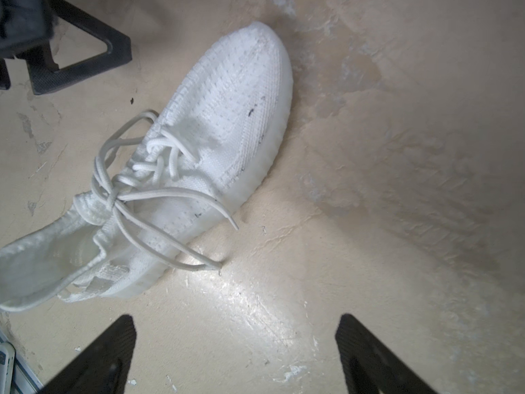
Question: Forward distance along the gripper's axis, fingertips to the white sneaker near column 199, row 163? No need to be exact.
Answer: 10 centimeters

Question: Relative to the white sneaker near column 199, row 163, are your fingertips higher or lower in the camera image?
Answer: Lower

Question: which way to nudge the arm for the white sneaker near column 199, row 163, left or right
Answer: Left

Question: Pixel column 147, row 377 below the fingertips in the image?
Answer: Yes

